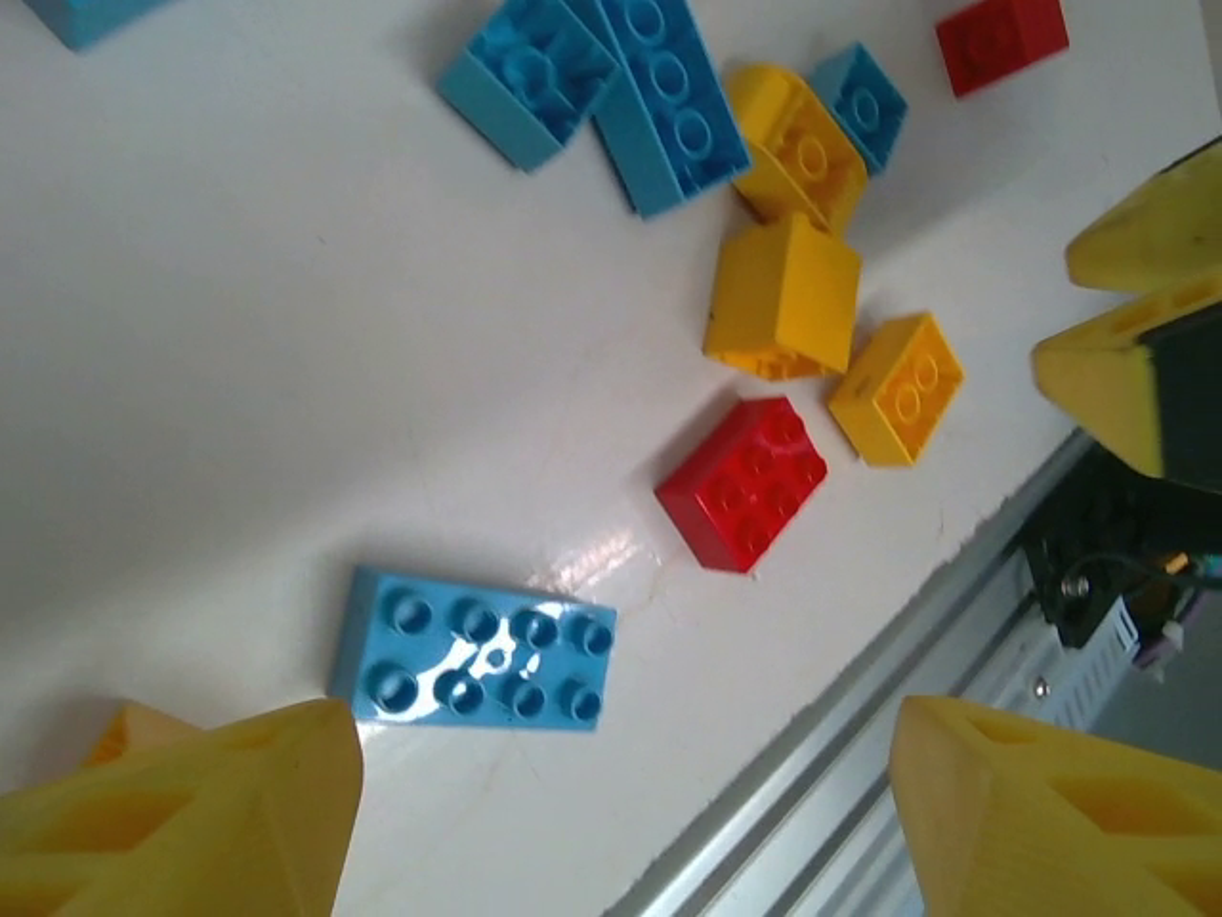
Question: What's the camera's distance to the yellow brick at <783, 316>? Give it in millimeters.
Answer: approximately 213 millimeters

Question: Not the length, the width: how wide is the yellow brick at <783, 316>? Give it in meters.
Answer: approximately 0.043 meters

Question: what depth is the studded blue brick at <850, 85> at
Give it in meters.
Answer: approximately 0.253 meters

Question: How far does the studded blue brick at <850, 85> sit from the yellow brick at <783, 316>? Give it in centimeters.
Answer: approximately 10.1 centimeters

